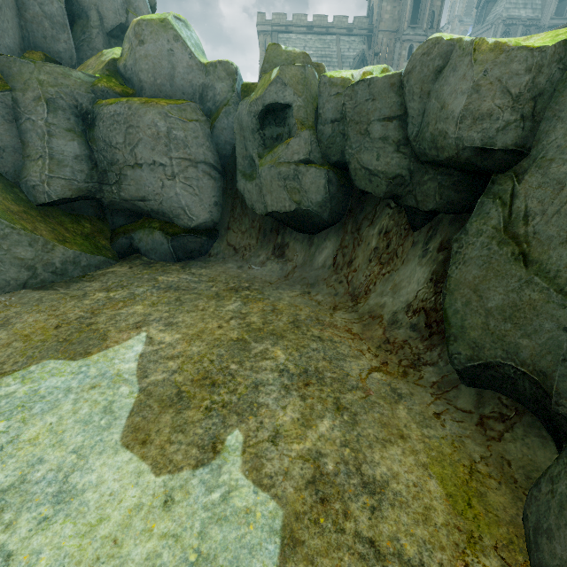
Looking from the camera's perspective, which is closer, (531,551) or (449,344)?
(531,551)

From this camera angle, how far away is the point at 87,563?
3.19m

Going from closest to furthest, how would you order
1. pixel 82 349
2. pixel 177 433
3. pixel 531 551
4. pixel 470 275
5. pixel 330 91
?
pixel 531 551 < pixel 177 433 < pixel 470 275 < pixel 82 349 < pixel 330 91

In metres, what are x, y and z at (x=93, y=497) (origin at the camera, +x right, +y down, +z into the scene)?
(-2.55, 2.87, 3.80)

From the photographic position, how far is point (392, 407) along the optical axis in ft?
17.3

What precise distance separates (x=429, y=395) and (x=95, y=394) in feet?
21.0

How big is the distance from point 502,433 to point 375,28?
54075 mm

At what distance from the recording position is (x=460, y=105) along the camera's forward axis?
186 inches

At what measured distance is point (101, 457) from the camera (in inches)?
169

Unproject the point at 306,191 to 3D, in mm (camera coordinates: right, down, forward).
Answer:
(750, -2931, 9062)

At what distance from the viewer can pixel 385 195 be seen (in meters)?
7.61

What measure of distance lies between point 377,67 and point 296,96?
2387 mm

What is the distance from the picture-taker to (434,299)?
6703 mm

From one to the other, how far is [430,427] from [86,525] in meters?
5.19

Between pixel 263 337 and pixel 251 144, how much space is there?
7144 mm

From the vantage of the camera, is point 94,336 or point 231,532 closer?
point 231,532

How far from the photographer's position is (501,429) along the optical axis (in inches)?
183

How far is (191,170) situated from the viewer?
1107 cm

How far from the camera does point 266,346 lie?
22.4 ft

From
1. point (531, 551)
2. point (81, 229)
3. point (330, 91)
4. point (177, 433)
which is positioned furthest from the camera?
point (81, 229)

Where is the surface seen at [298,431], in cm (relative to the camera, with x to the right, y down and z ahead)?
(25, 249, 476)

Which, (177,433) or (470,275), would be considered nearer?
(177,433)

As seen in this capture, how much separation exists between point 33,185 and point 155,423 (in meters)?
10.3
